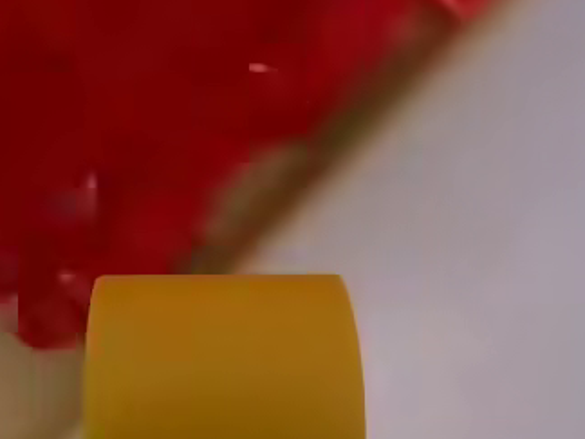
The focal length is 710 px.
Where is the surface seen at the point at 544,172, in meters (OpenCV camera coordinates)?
(0.052, -0.009, 0.155)

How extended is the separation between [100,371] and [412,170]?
8.7 cm

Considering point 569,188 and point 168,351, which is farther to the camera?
point 569,188

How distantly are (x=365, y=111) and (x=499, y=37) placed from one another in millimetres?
30

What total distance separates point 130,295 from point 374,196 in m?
0.070

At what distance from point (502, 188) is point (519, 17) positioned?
3.4 centimetres

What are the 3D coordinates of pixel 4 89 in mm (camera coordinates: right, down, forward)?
(-49, -22, 117)

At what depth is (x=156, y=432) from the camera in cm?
8.0

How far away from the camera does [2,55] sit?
0.116m

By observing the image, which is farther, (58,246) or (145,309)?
(58,246)

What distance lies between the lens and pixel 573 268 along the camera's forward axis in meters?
0.159

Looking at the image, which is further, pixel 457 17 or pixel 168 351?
pixel 457 17

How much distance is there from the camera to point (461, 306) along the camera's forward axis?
0.156 meters

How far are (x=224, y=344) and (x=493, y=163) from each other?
88 mm

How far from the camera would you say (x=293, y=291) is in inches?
3.76

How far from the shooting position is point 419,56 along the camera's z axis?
0.477 ft

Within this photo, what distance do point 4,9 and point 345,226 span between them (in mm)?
77

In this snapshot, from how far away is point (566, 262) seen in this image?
15.9 cm

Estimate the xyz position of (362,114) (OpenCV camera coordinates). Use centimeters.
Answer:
(1.3, -2.1, 14.6)

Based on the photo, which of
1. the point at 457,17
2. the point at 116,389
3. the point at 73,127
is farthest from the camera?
the point at 457,17

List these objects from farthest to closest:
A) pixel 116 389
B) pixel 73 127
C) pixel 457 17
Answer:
pixel 457 17, pixel 73 127, pixel 116 389

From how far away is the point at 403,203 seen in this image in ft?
0.494

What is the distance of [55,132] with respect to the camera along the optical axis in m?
0.119
